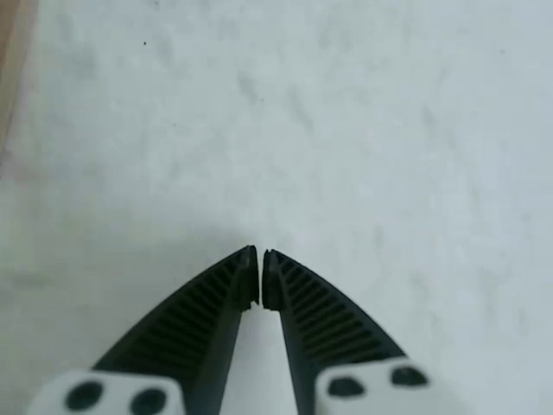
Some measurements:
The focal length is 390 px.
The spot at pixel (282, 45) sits 15 cm from the camera.
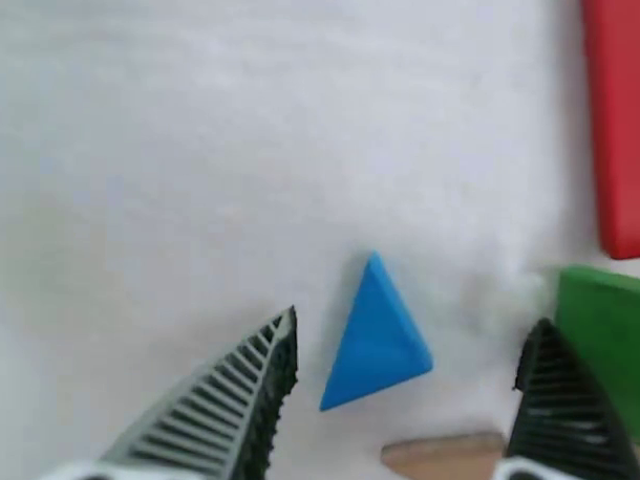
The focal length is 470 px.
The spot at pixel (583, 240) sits 11 cm from the camera.
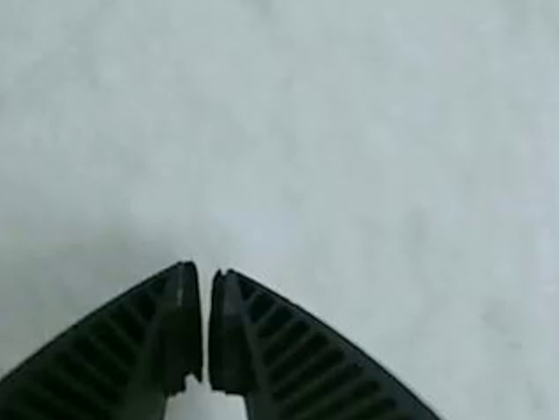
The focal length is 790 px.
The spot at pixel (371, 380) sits 10 cm from the camera.
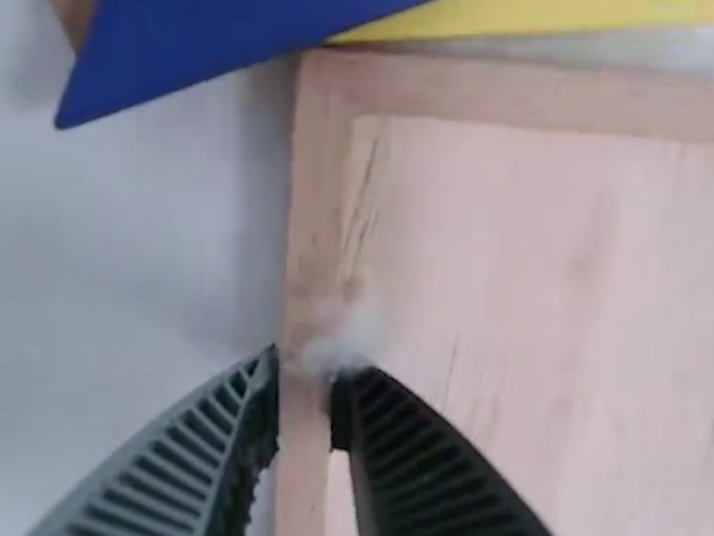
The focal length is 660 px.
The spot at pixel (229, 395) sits 11 cm from the camera.
